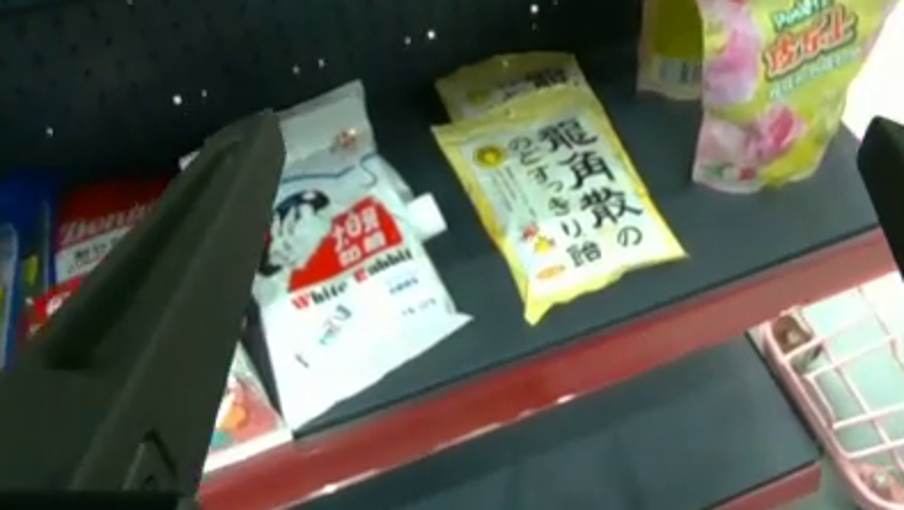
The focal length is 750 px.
(1) The yellow candy bag at (579,230): how wide? Tell me briefly.
Solution: Just about 128 millimeters.
(2) What depth would a depth sensor at the camera report for the yellow candy bag at (579,230)? Answer in a sentence.
Solution: It's about 551 millimeters away.
